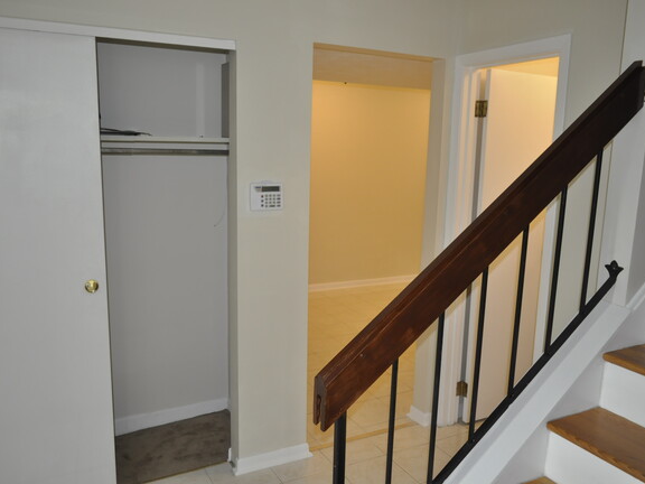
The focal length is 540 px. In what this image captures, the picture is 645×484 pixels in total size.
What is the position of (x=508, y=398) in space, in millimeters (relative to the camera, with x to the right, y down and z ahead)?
(566, 474, 1626)

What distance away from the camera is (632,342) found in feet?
5.69

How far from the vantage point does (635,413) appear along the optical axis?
1.61 meters

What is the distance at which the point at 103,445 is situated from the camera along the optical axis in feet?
8.41

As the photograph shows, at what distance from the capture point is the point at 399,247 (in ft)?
23.1

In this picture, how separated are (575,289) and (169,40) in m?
2.22

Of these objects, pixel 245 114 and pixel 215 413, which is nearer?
pixel 245 114

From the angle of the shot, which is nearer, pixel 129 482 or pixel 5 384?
pixel 5 384

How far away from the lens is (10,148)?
7.38 ft

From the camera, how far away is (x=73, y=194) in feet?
7.80

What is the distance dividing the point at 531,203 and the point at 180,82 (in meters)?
2.38

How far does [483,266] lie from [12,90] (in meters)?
2.00

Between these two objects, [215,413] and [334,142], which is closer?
[215,413]

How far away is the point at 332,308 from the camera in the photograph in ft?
19.6

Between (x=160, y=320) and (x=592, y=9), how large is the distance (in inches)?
114

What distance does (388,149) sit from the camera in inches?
264

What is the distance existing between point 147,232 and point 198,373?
3.29ft

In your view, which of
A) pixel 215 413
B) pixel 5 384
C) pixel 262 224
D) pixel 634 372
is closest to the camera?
pixel 634 372

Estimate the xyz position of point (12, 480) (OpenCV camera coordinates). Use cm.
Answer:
(-139, 107, 242)

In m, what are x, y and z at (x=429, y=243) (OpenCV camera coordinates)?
(0.68, 0.01, 3.43)

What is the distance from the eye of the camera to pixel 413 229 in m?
7.06

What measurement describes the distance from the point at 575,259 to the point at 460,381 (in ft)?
4.32

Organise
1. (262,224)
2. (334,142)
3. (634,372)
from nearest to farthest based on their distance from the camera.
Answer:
(634,372) < (262,224) < (334,142)
